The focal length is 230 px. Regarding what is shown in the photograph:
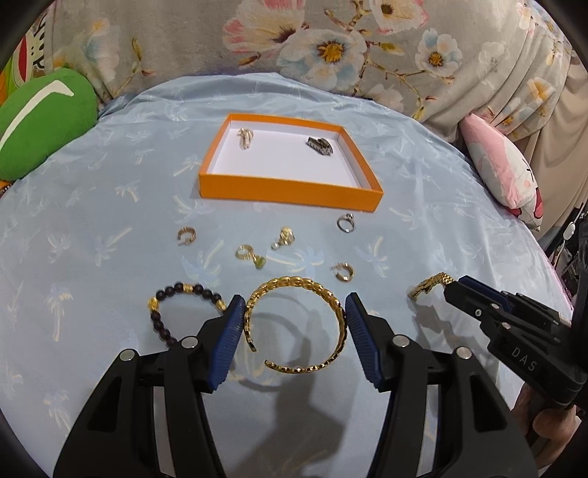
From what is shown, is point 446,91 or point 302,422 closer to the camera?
point 302,422

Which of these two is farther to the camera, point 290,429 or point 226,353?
point 290,429

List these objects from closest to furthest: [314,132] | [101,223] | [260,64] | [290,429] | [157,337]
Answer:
[290,429], [157,337], [101,223], [314,132], [260,64]

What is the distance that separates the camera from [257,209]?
233 millimetres

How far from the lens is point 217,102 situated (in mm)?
397

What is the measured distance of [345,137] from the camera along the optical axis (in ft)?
1.190

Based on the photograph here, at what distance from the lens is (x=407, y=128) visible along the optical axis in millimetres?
499

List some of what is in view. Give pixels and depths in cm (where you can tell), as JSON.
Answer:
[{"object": "orange tray", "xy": [290, 191], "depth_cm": 23.5}, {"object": "green cushion", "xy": [40, 118]}, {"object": "pink cushion", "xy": [504, 169]}, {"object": "silver ring", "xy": [346, 223]}, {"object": "gold open bangle", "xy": [294, 291]}, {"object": "pale brooch", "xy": [245, 137], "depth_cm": 33.1}]

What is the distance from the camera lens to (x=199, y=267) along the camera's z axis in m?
0.173

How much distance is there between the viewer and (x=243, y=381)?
4.80 inches

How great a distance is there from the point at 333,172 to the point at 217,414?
31.1 cm

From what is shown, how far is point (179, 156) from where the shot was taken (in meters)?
0.283

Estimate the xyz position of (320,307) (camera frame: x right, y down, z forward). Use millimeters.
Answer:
(21, 54, 170)

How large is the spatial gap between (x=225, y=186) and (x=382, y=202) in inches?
7.97

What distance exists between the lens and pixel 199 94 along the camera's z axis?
39.4cm

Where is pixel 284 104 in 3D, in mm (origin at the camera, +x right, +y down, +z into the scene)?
(-19, -281, 415)

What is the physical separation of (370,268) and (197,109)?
0.441 meters

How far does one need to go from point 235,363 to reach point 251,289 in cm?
5.9
